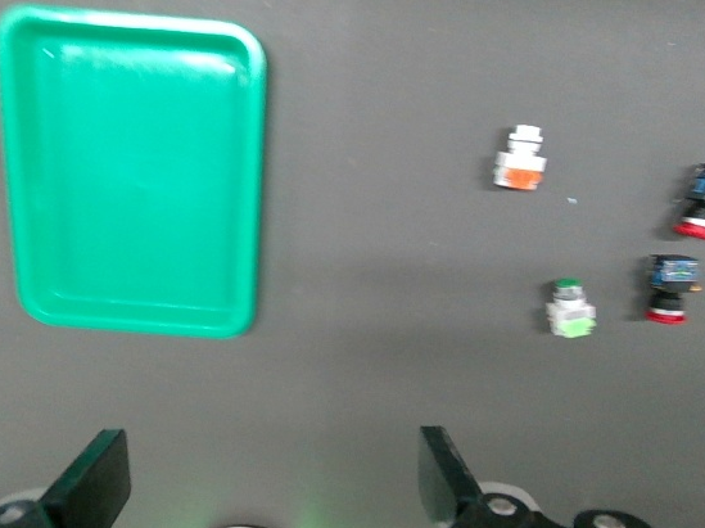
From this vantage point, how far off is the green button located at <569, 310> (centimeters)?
It's about 55.7 centimeters away.
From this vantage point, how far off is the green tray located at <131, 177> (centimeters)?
It's about 54.4 centimeters away.
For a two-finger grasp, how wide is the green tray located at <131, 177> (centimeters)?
Maybe 26.8 centimeters.
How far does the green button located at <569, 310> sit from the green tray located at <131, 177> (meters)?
Around 0.509 meters.
